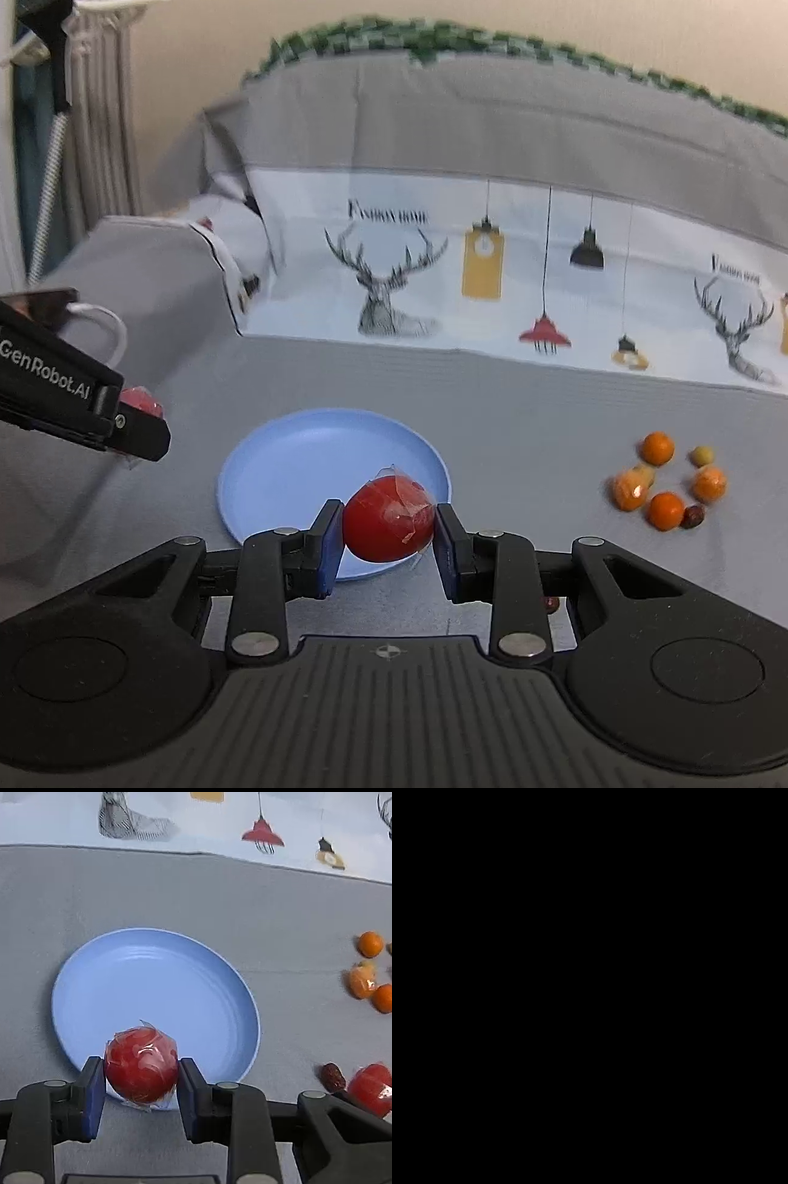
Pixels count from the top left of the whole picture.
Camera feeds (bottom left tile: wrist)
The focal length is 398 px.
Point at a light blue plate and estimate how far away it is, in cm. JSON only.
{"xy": [155, 983], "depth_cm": 40.0}
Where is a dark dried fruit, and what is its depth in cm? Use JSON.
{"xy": [334, 1076], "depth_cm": 35.6}
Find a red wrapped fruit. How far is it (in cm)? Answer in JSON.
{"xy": [142, 1066], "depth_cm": 13.4}
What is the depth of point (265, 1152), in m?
0.069
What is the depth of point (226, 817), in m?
0.608
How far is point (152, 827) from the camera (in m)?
0.574
